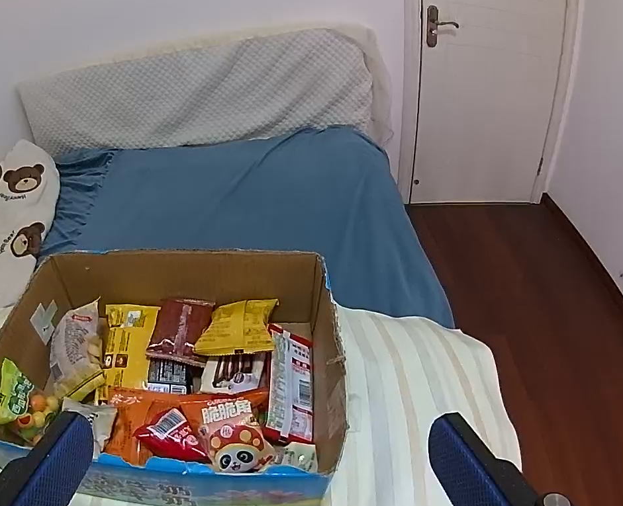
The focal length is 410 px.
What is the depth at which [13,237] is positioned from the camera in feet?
3.605

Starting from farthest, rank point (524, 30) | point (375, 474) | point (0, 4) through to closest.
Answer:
point (524, 30) > point (0, 4) > point (375, 474)

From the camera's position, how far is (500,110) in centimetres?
173.1

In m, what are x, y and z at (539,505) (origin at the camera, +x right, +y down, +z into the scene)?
(0.053, 0.053, 0.067)

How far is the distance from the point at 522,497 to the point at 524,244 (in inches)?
80.42

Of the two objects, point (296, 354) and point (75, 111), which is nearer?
point (296, 354)

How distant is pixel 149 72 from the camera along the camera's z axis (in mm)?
1431

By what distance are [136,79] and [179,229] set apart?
2.436ft

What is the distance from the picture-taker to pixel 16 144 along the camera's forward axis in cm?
128.7

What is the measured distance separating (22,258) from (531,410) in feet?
5.770

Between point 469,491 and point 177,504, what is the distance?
310mm

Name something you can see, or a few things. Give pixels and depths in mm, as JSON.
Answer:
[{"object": "open cardboard box", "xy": [332, 333], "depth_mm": 374}, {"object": "white door", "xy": [488, 28], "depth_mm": 1454}, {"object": "grey headboard cushion", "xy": [196, 94], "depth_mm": 1514}, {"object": "red panda packet", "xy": [226, 432], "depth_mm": 332}]

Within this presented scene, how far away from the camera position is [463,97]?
5.530 ft

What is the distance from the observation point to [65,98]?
1.417m

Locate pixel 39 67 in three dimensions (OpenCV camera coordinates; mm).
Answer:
(-1116, -840, 1337)

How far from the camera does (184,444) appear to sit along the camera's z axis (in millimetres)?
312

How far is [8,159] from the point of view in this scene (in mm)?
1242

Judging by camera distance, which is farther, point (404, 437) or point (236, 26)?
point (236, 26)
